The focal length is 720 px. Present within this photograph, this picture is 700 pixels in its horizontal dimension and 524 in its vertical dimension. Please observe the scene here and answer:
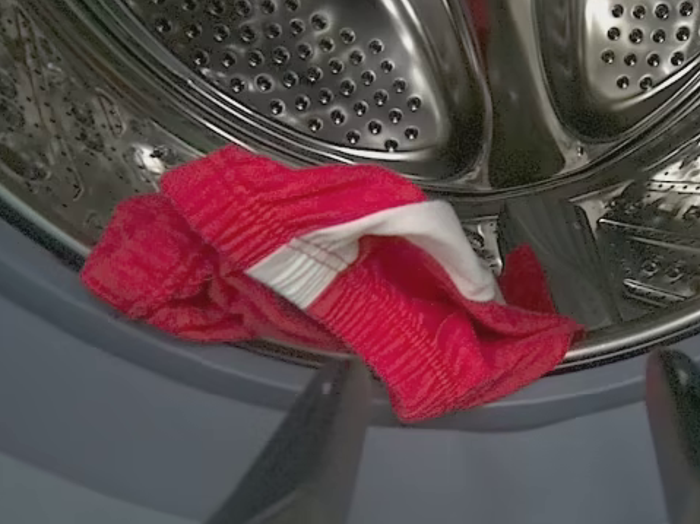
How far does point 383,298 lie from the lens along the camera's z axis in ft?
0.658

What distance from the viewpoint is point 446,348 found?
7.87 inches

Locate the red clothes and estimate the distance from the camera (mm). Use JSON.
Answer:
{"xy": [325, 280], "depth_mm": 200}

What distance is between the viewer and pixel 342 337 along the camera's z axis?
20.3 centimetres

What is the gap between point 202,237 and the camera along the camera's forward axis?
0.205 m
